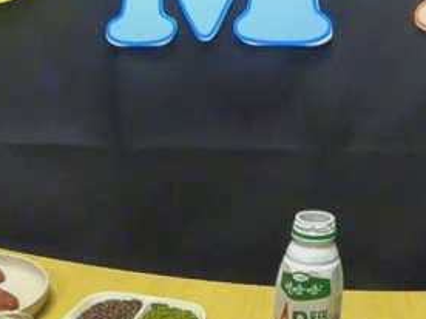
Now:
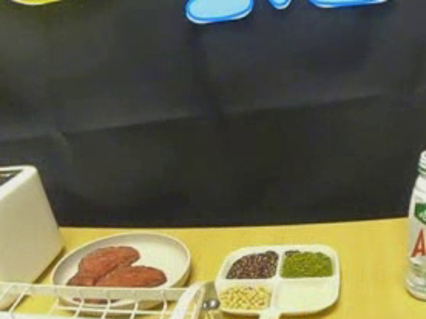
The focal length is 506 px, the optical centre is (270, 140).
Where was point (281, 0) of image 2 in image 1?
[206, 31]
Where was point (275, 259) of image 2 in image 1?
[137, 309]
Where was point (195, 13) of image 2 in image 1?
[115, 34]
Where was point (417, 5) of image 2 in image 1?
[355, 53]
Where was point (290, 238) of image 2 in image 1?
[165, 290]
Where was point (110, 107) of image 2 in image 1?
[14, 122]
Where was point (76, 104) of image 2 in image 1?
out of view
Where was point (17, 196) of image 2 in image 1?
out of view
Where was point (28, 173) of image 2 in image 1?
out of view
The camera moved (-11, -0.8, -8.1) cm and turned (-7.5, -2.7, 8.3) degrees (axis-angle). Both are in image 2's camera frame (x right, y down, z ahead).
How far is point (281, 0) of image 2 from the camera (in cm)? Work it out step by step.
Match in image 1: (206, 31)
Lens distortion: too large to triangulate
Estimated depth ≈ 77.9 cm
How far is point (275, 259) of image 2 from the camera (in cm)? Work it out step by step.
Match in image 1: (137, 309)
Lens distortion: too large to triangulate
Estimated depth ≈ 65.4 cm
